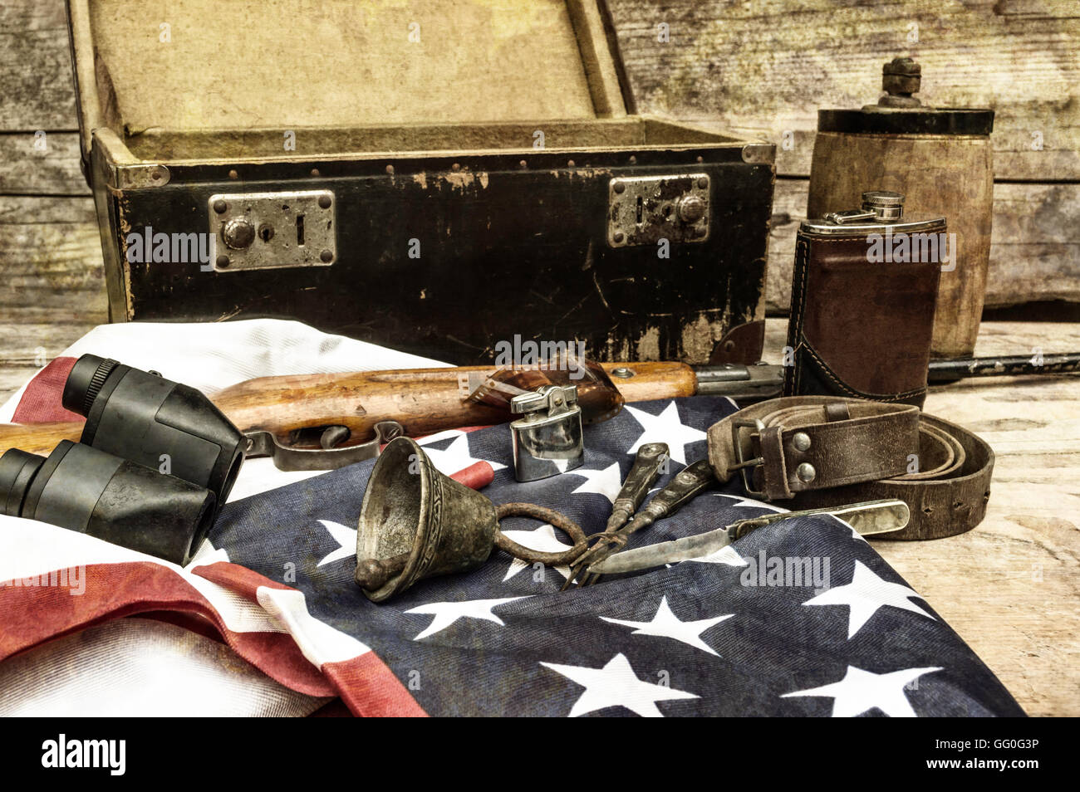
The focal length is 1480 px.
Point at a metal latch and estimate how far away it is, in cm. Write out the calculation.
Pixel: (273, 229)
Edges: (209, 231), (336, 227)
Apparent size = sqrt((336 - 209)**2 + (231 - 227)**2) = 127 px
Actual size ~ 8.9 cm
Distance = focal length * actual size / apparent size = 1480 * 8.9 / 127 = 103.7 cm
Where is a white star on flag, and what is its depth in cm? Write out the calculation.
Pixel: (616, 688)
Edges: (540, 663), (699, 697)
Apparent size = sqrt((699 - 540)**2 + (697 - 663)**2) = 163 px
Actual size ~ 7.9 cm
Distance = focal length * actual size / apparent size = 1480 * 7.9 / 163 = 71.7 cm
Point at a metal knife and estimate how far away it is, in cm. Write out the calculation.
Pixel: (735, 530)
Edges: (589, 569), (906, 506)
Apparent size = sqrt((906 - 589)**2 + (569 - 506)**2) = 323 px
Actual size ~ 18.2 cm
Distance = focal length * actual size / apparent size = 1480 * 18.2 / 323 = 83.4 cm
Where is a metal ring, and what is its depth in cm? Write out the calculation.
Pixel: (544, 518)
Edges: (496, 518), (586, 548)
Apparent size = sqrt((586 - 496)**2 + (548 - 518)**2) = 95 px
Actual size ~ 5.5 cm
Distance = focal length * actual size / apparent size = 1480 * 5.5 / 95 = 85.7 cm
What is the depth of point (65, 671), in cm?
73.1
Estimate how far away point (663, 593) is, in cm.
79.3
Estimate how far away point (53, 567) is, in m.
0.759
